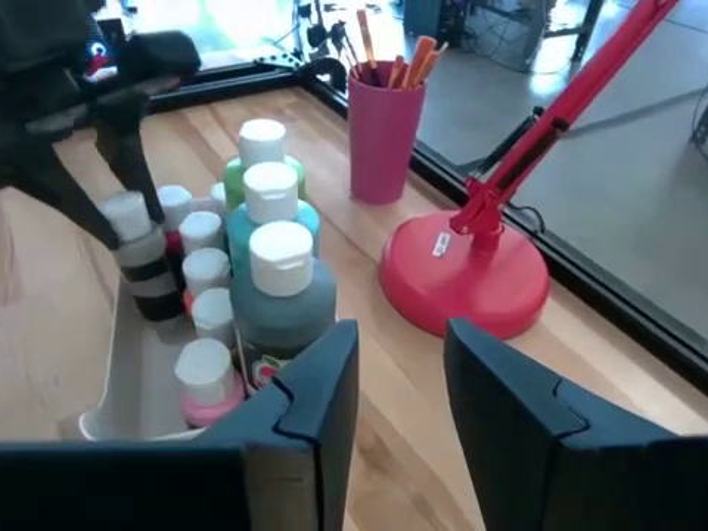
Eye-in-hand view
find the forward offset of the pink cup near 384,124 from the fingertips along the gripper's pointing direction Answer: 37.5 cm.
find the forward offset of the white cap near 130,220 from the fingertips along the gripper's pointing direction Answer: 18.3 cm.
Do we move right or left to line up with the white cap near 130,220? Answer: Left.
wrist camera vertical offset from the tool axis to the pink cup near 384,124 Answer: 1.6 cm up.
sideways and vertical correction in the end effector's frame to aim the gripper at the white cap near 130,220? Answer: 15.3 cm left / 2.3 cm down.
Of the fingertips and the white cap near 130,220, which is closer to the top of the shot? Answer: The white cap near 130,220.
